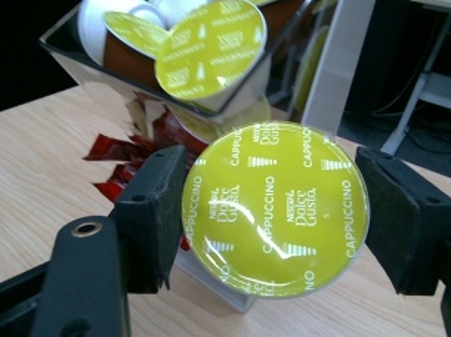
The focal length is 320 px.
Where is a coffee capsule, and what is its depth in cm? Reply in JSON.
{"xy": [274, 207], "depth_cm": 8.7}
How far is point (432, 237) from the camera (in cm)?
7.3
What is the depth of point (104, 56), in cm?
16.7
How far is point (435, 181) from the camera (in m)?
0.435
